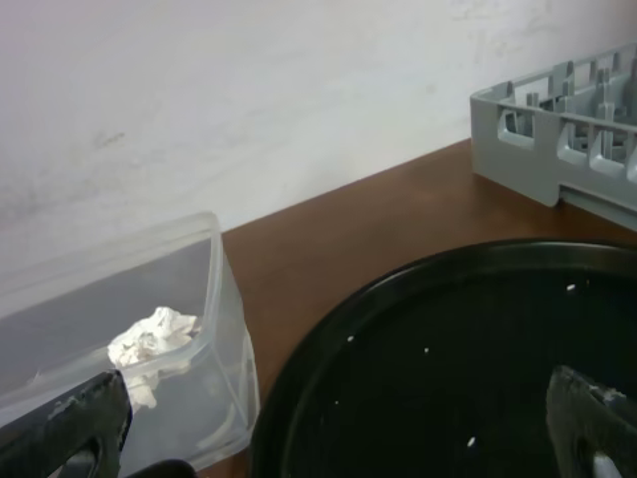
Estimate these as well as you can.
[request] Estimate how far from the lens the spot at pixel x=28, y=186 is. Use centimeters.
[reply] Depth: 53.7 cm.
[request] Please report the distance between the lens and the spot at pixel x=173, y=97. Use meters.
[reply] 0.550 m from the camera.
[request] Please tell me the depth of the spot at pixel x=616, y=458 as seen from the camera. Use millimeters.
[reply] The camera is 71 mm from the spot at pixel x=616, y=458.
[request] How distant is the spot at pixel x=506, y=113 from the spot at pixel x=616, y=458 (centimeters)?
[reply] Close to 49.1 cm.
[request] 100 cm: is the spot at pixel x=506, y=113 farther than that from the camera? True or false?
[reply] false
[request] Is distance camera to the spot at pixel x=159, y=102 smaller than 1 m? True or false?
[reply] true
